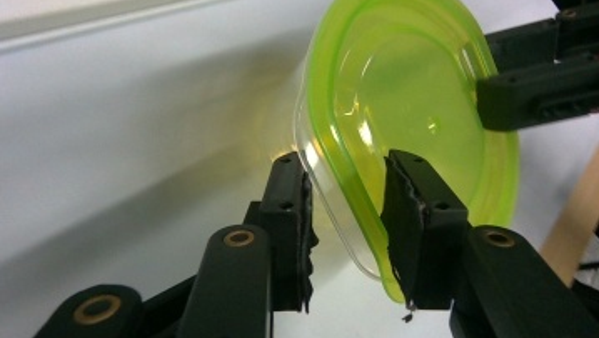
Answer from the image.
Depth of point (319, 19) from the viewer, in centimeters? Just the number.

20.9

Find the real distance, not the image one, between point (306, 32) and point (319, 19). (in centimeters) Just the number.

1.7

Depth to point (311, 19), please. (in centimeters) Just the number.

20.6

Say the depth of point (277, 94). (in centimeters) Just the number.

17.7

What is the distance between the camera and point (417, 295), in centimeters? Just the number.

7.8

